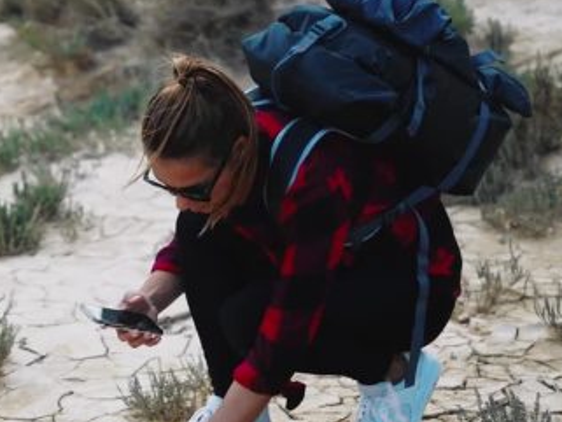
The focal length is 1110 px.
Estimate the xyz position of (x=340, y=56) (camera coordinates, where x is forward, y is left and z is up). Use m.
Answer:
(2.23, -0.12, 0.31)

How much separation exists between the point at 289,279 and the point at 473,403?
1181 mm

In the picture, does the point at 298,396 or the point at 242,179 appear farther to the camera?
the point at 298,396

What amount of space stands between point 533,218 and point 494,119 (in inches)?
99.1

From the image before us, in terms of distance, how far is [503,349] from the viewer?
361 cm

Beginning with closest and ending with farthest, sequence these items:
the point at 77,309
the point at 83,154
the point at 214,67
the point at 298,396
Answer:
the point at 214,67 < the point at 298,396 < the point at 77,309 < the point at 83,154

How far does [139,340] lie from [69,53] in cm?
507

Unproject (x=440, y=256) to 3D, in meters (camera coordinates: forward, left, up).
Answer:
(2.53, -0.36, -0.10)

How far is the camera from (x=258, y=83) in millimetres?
2367

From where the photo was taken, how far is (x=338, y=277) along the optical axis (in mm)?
2478

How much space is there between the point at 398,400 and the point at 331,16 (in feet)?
3.03

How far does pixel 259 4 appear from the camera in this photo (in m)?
7.21

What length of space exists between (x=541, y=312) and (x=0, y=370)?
1.81 metres

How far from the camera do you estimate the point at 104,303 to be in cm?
414

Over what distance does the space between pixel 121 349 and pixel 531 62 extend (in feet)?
10.3

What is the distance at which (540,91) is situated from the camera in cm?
534

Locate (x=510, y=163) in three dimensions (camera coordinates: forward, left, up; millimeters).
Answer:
(5264, -1053, 216)

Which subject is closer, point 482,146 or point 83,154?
point 482,146

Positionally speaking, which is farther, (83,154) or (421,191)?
(83,154)

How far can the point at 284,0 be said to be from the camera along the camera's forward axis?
24.1 ft

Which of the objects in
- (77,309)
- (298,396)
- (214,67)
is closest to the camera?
(214,67)

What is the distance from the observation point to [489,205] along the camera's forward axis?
16.1 feet

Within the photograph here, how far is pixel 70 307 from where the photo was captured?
4.15 meters
